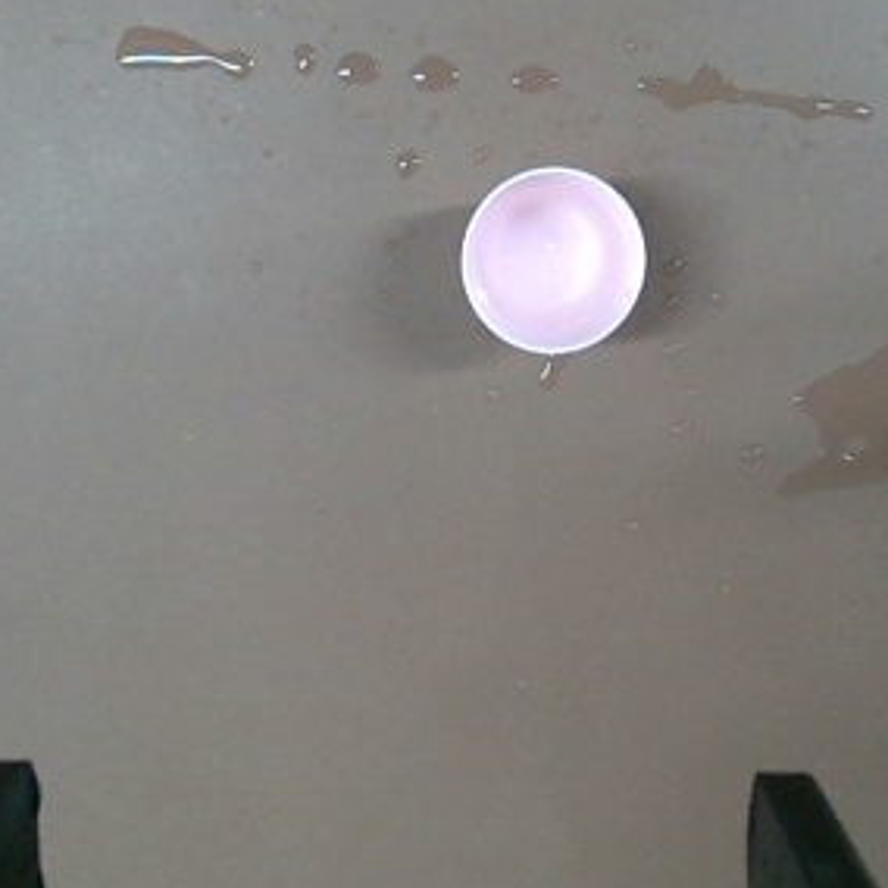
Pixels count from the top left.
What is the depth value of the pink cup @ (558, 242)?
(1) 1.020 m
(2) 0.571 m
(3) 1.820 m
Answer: 2
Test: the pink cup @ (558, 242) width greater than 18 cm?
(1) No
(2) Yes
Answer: 1
